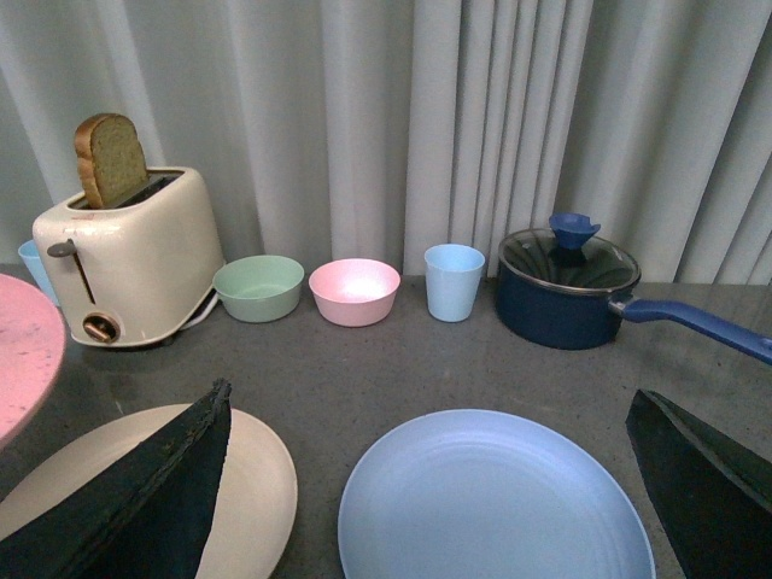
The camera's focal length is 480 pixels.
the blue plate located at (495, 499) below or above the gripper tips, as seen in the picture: below
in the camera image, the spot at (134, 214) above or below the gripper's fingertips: above
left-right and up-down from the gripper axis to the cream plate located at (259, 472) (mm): 114 left, then 257 down
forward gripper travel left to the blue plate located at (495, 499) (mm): 180
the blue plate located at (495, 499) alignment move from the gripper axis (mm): 81 right, then 273 down
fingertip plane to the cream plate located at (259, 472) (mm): 195
